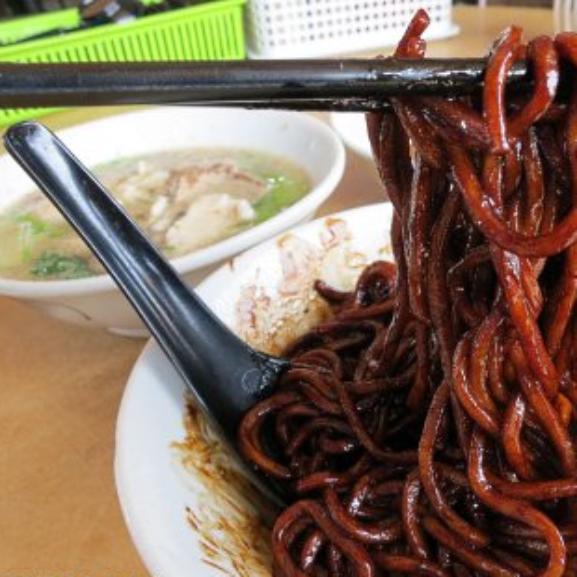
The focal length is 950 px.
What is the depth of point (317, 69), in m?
0.21
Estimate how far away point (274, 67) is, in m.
0.21
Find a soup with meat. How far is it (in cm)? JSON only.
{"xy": [155, 201], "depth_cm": 42.0}
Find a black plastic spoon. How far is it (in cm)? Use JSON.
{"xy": [153, 287], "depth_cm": 28.1}
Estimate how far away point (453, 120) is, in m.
0.22
